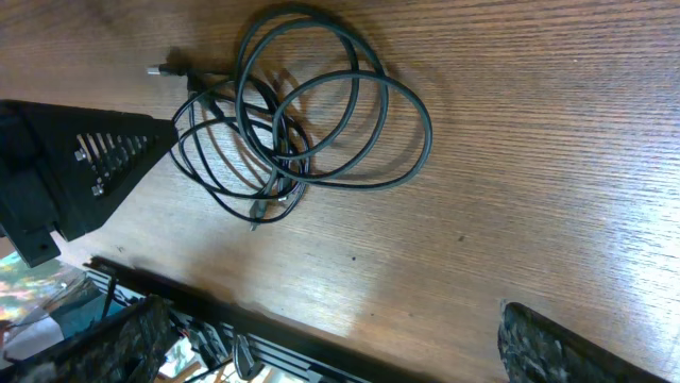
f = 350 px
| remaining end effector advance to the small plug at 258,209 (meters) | 0.181 |
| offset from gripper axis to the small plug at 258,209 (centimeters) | left: 6.6, down: 6.1 |
